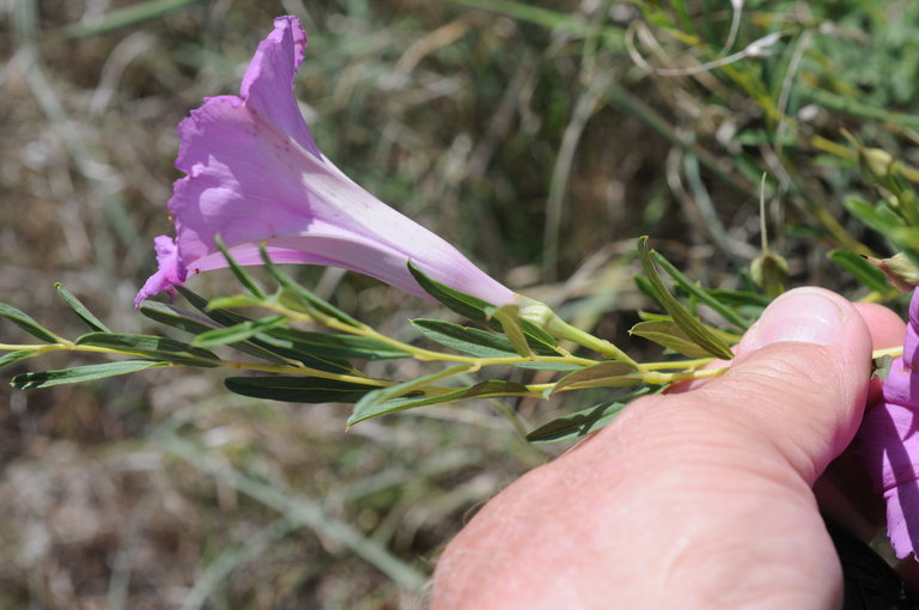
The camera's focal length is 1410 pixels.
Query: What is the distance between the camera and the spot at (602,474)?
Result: The depth of the spot at (602,474) is 23.0cm.
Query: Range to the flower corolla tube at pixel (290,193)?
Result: In camera coordinates, the flower corolla tube at pixel (290,193) has a depth of 24.5cm.
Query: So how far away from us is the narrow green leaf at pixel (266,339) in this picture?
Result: Relative to the camera, the narrow green leaf at pixel (266,339) sits at a depth of 22.8cm.
